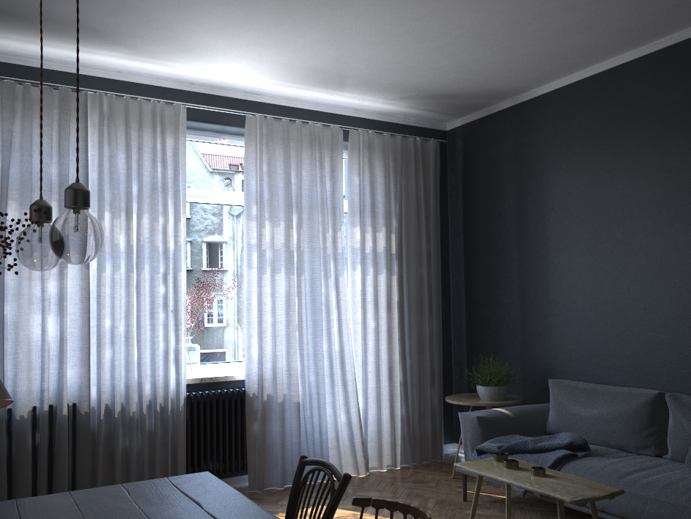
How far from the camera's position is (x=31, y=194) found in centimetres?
410

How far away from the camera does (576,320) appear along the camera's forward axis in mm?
4716

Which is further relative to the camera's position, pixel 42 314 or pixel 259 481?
pixel 259 481

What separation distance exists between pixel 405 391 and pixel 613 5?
319 centimetres

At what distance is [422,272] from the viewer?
219 inches

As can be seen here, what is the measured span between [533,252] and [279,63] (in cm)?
239

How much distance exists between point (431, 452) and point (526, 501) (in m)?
1.23

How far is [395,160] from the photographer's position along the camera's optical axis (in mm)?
5527

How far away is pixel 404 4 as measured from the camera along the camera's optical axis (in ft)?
11.9

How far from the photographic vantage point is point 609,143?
14.8 ft

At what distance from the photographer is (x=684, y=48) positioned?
4.07m

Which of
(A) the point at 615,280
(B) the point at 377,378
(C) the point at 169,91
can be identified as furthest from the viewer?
(B) the point at 377,378

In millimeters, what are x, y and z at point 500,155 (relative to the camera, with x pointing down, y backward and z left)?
(-865, -5447, -1291)

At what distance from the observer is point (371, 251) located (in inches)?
211

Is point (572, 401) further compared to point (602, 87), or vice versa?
point (602, 87)

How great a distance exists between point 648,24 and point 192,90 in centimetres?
310

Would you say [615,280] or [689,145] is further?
[615,280]

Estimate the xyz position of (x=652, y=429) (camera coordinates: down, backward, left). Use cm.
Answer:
(101, -382, -182)

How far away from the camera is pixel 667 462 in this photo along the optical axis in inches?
142

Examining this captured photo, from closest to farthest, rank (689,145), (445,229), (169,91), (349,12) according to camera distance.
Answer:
(349,12) → (689,145) → (169,91) → (445,229)

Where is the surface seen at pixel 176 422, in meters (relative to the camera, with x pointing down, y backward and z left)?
(1.11, -4.41, 1.15)

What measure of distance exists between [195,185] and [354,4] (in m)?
2.03

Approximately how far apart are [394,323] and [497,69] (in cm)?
212
